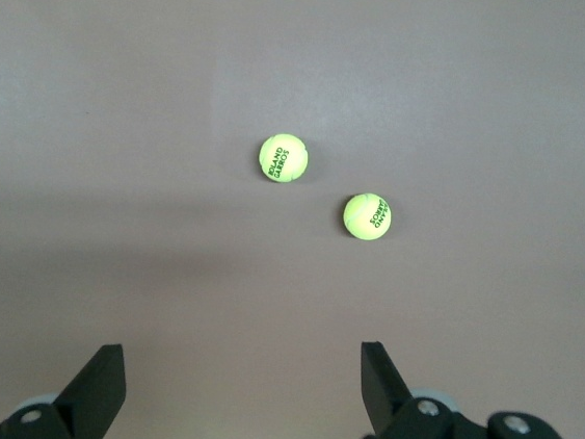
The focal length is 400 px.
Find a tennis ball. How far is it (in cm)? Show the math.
Position in the image: (284, 157)
Edge pixels: (259, 158), (307, 158)
Size in pixels = 307 - 259 = 48 px
True size ≈ 6.6 cm
Distance from the camera = focal length * true size / size in pixels = 400 * 6.6 / 48 = 55.0 cm
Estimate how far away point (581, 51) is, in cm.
59.3
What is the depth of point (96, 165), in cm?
60.3
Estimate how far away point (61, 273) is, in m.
0.63
